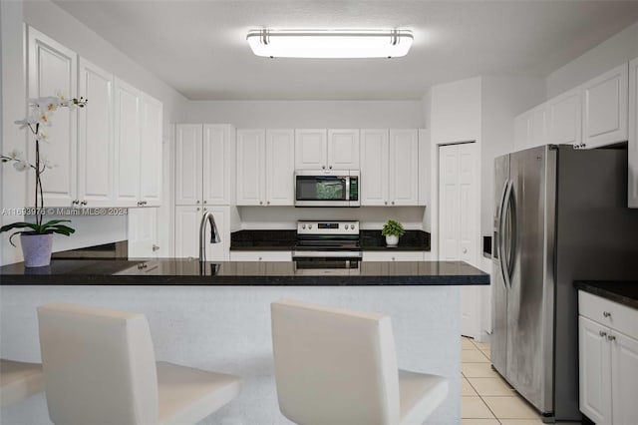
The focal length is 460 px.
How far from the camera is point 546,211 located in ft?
8.98

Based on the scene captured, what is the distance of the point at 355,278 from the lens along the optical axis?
1756mm

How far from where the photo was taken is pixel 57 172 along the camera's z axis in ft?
6.97

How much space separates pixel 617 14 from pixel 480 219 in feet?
6.35

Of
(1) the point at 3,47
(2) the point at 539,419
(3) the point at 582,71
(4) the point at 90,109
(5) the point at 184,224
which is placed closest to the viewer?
(1) the point at 3,47

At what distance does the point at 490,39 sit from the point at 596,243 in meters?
1.64

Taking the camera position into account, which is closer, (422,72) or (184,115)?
(422,72)

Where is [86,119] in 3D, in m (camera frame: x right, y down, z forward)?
(-1.17, -0.47, 2.32)

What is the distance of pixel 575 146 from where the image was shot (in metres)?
3.14

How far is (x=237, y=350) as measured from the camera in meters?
1.88

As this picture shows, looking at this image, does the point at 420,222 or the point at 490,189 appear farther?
the point at 420,222

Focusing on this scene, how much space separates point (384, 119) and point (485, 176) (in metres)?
1.47

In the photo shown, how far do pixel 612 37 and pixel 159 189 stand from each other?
3.39 meters

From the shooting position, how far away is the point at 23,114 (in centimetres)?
201

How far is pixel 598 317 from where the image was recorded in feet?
8.14

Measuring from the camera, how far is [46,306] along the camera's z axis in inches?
53.9

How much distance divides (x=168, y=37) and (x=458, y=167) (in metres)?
2.84

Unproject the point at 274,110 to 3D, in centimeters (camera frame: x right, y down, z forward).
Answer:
(-51, -117, 532)

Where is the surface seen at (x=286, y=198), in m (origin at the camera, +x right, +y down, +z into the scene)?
(-0.35, -0.16, 5.03)

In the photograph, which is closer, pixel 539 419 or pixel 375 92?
pixel 539 419

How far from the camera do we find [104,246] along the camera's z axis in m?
3.21

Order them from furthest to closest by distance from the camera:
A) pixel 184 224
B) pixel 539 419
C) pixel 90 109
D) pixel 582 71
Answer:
pixel 184 224
pixel 582 71
pixel 539 419
pixel 90 109

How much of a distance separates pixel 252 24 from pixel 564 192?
2.23m
